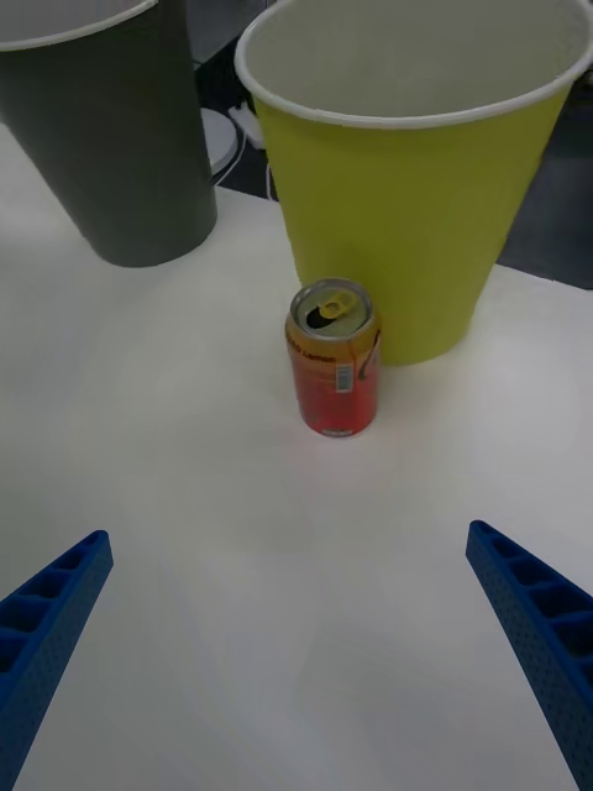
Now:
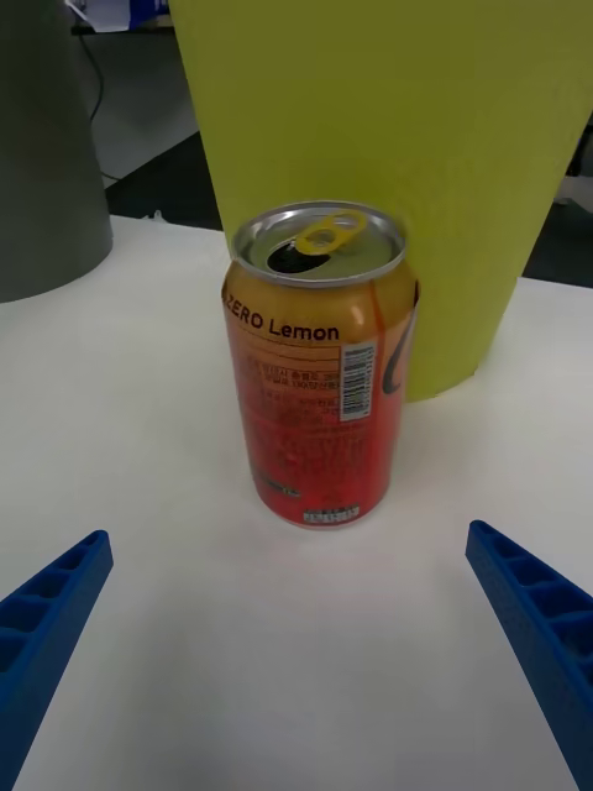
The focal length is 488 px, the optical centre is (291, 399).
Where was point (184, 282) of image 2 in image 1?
[268, 257]
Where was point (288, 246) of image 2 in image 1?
[317, 309]
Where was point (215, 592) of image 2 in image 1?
[274, 464]
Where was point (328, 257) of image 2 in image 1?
[334, 320]
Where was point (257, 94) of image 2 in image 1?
[310, 215]
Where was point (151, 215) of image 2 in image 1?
[239, 108]
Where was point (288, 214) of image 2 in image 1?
[319, 285]
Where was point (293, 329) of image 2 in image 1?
[314, 356]
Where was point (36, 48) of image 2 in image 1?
[177, 106]
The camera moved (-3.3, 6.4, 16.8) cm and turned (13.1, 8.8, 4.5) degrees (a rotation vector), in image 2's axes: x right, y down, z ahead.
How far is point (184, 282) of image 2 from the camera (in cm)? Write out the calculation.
Same point in image 1: (268, 257)
Lens distortion: small
With the camera's turn undone = (268, 257) rotated by (-13.1, -8.8, -4.5) degrees = (187, 376)
Disparity in y = 376 - 282 = 94 px
Pixels from centre = 376 - 399 = -23 px
Depth = (focal length * move down - pixels from centre * move ahead) / disparity = (488 * 6.4 - (-23) * 16.8) / 94 = (3123.2 - (-386.4)) / 94 = 3509.6 / 94 = 37.3 cm
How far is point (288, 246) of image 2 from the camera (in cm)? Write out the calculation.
Same point in image 1: (317, 309)
Lens distortion: small
With the camera's turn undone = (317, 309) rotated by (-13.1, -8.8, -4.5) degrees = (239, 423)
Disparity in y = 423 - 246 = 177 px
Pixels from centre = 423 - 399 = 24 px
Depth = (focal length * move down - pixels from centre * move ahead) / disparity = (488 * 6.4 - 24 * 16.8) / 177 = (3123.2 - 403.2) / 177 = 2720 / 177 = 15.4 cm
